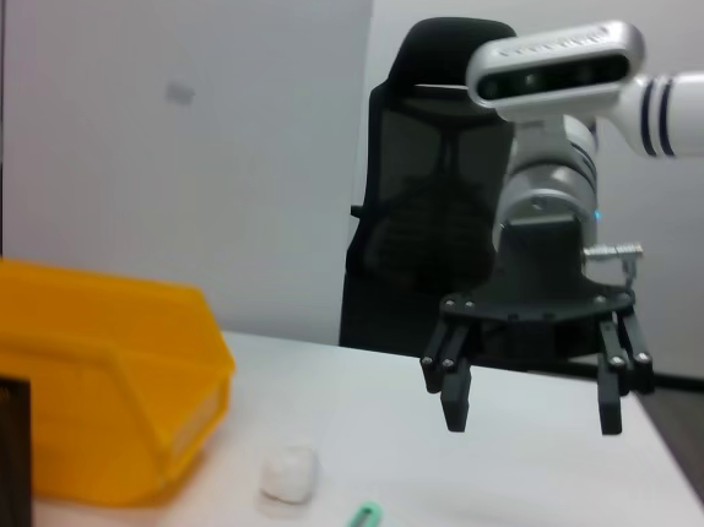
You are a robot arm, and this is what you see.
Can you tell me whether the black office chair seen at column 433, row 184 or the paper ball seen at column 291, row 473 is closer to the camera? The paper ball.
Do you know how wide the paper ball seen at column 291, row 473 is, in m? 0.037 metres.
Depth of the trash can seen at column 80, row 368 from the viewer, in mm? 468 millimetres.
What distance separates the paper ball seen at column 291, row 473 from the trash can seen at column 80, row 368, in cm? 15.8 centimetres.
